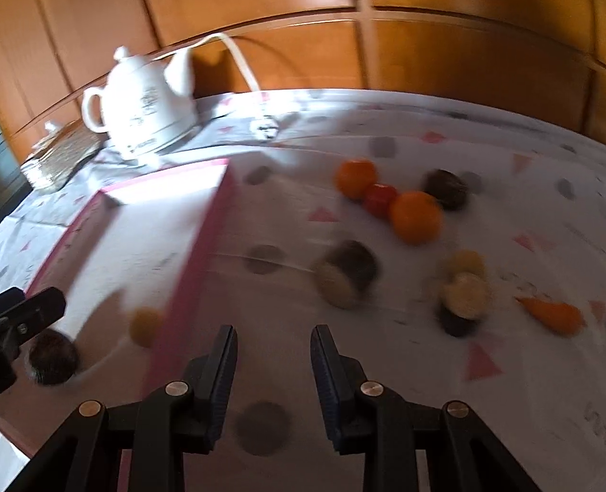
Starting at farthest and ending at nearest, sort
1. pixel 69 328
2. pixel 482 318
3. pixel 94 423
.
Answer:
pixel 69 328, pixel 482 318, pixel 94 423

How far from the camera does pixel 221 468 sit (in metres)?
0.115

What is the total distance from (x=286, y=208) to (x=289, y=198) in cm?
1.4

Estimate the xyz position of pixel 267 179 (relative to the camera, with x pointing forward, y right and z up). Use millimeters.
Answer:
(291, -35, 68)

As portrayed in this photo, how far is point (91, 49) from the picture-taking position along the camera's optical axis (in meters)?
0.437

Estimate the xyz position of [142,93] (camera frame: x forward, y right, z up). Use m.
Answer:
(0.336, -0.223, 0.224)

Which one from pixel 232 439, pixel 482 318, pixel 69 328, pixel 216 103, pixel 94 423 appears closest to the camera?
pixel 94 423

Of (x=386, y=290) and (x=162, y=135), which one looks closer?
(x=386, y=290)

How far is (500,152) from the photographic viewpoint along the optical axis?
25.4 centimetres

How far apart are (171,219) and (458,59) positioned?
0.437 m

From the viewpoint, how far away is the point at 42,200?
0.435 metres

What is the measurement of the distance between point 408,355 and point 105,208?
36.3cm

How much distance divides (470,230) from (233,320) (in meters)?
0.198

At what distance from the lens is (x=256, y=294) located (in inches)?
7.62

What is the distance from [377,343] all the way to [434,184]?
5.88 inches

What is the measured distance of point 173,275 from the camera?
213 mm

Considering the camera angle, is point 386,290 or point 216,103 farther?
point 216,103

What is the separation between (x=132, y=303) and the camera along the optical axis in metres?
0.197

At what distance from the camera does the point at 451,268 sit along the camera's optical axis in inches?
7.25

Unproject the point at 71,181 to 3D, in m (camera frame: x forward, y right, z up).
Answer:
(0.453, -0.467, 0.138)

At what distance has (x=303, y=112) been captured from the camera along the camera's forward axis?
1.375 ft

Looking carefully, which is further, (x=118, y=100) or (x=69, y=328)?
(x=118, y=100)

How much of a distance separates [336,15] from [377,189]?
312 millimetres
